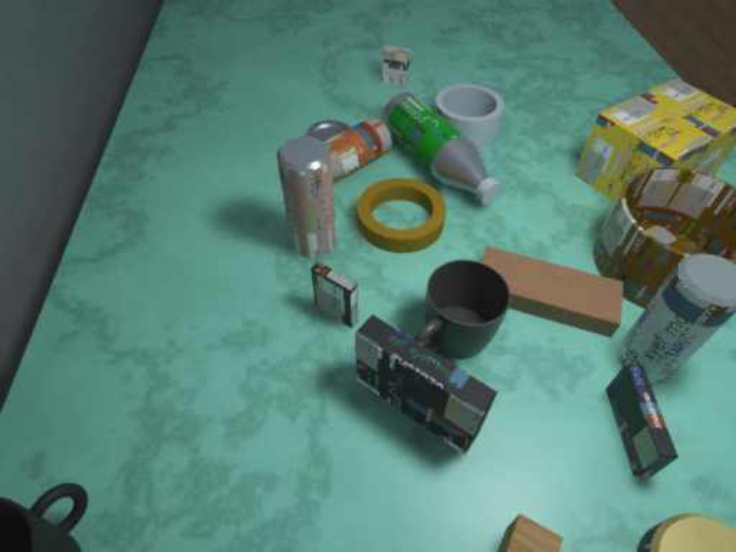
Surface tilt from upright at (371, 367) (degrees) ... 0
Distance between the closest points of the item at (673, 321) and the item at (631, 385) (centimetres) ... 1.7
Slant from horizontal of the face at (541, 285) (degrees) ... 0
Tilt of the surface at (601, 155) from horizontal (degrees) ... 90
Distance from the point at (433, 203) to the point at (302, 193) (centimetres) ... 17.8
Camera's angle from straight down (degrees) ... 39
